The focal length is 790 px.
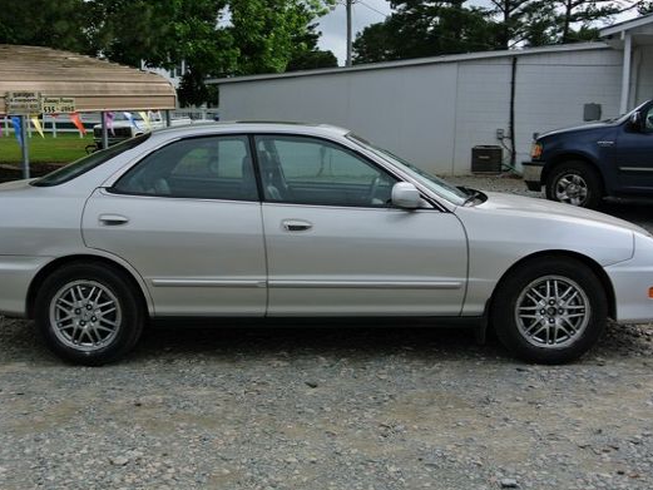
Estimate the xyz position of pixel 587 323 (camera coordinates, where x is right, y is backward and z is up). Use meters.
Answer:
(1.58, -4.84, -0.48)

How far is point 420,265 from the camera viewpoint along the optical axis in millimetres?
4777

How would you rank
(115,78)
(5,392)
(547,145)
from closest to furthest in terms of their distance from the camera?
(5,392)
(547,145)
(115,78)

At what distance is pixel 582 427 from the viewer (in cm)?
403

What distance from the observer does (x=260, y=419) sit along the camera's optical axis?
162 inches

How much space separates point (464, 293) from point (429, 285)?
0.74ft

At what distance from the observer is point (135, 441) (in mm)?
3833

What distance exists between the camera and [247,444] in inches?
150

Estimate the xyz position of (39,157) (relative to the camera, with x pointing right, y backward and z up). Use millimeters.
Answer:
(-8287, -22793, 2533)

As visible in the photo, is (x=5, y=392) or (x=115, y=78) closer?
(x=5, y=392)

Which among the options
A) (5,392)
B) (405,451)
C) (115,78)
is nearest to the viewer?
(405,451)

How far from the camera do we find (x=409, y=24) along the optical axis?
146 ft

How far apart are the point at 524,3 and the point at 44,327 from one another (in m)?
39.3

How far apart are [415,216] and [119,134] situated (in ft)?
90.4

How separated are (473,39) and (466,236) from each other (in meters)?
38.1

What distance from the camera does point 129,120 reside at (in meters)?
31.2

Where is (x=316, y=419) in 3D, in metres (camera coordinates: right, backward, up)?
(-0.05, -4.11, -0.90)

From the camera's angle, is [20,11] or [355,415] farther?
[20,11]

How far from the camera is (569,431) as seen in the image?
399 cm

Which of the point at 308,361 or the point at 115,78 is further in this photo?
the point at 115,78

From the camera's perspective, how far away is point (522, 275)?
4789mm

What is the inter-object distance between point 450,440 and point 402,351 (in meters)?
1.35

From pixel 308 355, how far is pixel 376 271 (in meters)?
0.78
